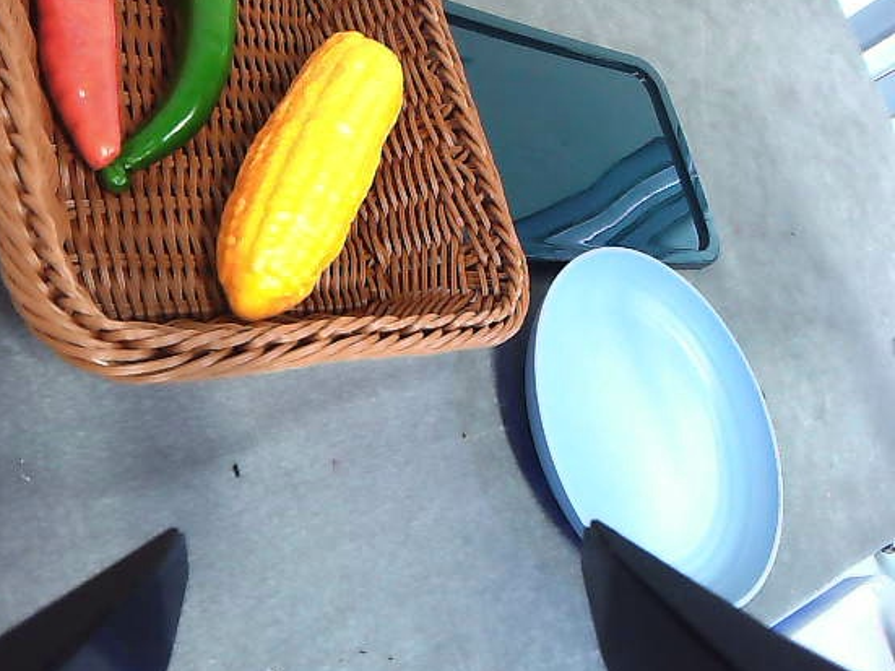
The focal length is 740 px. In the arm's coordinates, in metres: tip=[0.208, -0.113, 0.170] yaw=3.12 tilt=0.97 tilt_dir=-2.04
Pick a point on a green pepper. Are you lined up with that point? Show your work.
Green pepper: at (181, 75)
Going straight down, the gripper lands at: (142, 648)
Offset right in the picture: about -0.027 m (as if seen from straight overhead; perspective puts the point's pixel right of the landing spot)
Offset up in the picture: about 0.198 m
Picture right, in the arm's axes = (cos(yaw), sin(yaw)) = (cos(3.12), sin(3.12)) = (-1.000, 0.022)
Picture up, in the arm's axes = (-sin(yaw), cos(yaw)) = (-0.022, -1.000)
Move = offset right * picture right + offset up * picture up = -0.027 * (-1.000, 0.022) + 0.198 * (-0.022, -1.000) = (0.023, -0.199) m
Target = tip + move = (0.208, -0.113) + (0.023, -0.199) = (0.231, -0.312) m
Length of the move = sqrt(0.023^2 + (-0.199)^2) = 0.200 m
Lined up (within 0.02 m)? 0.200 >= 0.02, so no
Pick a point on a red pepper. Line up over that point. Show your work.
Red pepper: at (77, 52)
Going straight down, the gripper lands at: (142, 648)
Offset right in the picture: about -0.063 m
Offset up in the picture: about 0.181 m
Picture right, in the arm's axes = (cos(yaw), sin(yaw)) = (cos(3.12), sin(3.12)) = (-1.000, 0.022)
Picture up, in the arm's axes = (-sin(yaw), cos(yaw)) = (-0.022, -1.000)
Move = offset right * picture right + offset up * picture up = -0.063 * (-1.000, 0.022) + 0.181 * (-0.022, -1.000) = (0.059, -0.182) m
Target = tip + move = (0.208, -0.113) + (0.059, -0.182) = (0.267, -0.295) m
Length of the move = sqrt(0.059^2 + (-0.182)^2) = 0.191 m
Lined up already (within 0.02 m)? 0.191 >= 0.02, so no
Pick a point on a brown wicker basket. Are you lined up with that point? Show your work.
Brown wicker basket: at (130, 333)
Going straight down, the gripper lands at: (142, 648)
Offset right in the picture: about -0.034 m
Offset up in the picture: about 0.071 m
Picture right, in the arm's axes = (cos(yaw), sin(yaw)) = (cos(3.12), sin(3.12)) = (-1.000, 0.022)
Picture up, in the arm's axes = (-sin(yaw), cos(yaw)) = (-0.022, -1.000)
Move = offset right * picture right + offset up * picture up = -0.034 * (-1.000, 0.022) + 0.071 * (-0.022, -1.000) = (0.032, -0.072) m
Target = tip + move = (0.208, -0.113) + (0.032, -0.072) = (0.240, -0.185) m
Length of the move = sqrt(0.032^2 + (-0.072)^2) = 0.079 m
Lined up (within 0.02 m)? 0.079 >= 0.02, so no
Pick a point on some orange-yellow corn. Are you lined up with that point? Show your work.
Orange-yellow corn: at (307, 176)
Going straight down, the gripper lands at: (142, 648)
Offset right in the picture: about 0.019 m
Offset up in the picture: about 0.156 m
Picture right, in the arm's axes = (cos(yaw), sin(yaw)) = (cos(3.12), sin(3.12)) = (-1.000, 0.022)
Picture up, in the arm's axes = (-sin(yaw), cos(yaw)) = (-0.022, -1.000)
Move = offset right * picture right + offset up * picture up = 0.019 * (-1.000, 0.022) + 0.156 * (-0.022, -1.000) = (-0.022, -0.156) m
Target = tip + move = (0.208, -0.113) + (-0.022, -0.156) = (0.186, -0.269) m
Length of the move = sqrt((-0.022)^2 + (-0.156)^2) = 0.158 m
Lined up (within 0.02 m)? 0.158 >= 0.02, so no
